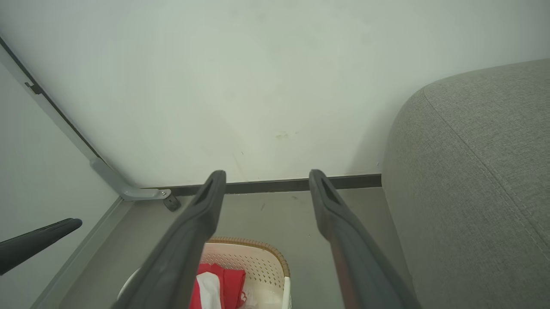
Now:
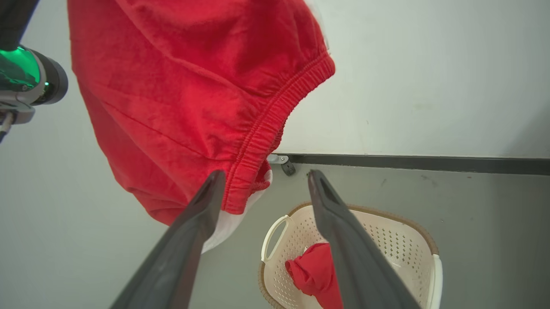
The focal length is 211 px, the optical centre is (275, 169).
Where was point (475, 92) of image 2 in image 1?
[315, 125]
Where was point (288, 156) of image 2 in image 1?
[171, 189]
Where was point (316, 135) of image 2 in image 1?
[196, 166]
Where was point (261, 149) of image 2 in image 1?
moved
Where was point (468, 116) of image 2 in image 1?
[315, 144]
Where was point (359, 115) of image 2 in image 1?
[232, 145]
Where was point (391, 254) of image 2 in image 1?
[265, 280]
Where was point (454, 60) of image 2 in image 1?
[294, 98]
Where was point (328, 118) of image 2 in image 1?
[204, 148]
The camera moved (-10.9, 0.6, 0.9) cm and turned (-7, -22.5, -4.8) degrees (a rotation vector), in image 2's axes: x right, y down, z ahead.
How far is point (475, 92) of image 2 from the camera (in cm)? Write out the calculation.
Same point in image 1: (315, 125)
Lens distortion: too large to triangulate
Estimated depth ≈ 40.6 cm
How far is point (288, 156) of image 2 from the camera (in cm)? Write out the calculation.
Same point in image 1: (171, 189)
Lens distortion: small
Without the rotation = (171, 189) rotated by (7, 22.5, 4.8) degrees = (261, 158)
Disparity in x = 261 − 288 = -27 px
Pixels from centre = 261 − 275 = -14 px
Depth = (focal length × move right − pixels from centre × move ahead) / disparity = (211 × (-10.9) − (-14) × 0.9) / (-27) = (-2299.9 − (-12.6)) / (-27) = -2287.3 / (-27) = 84.7 cm
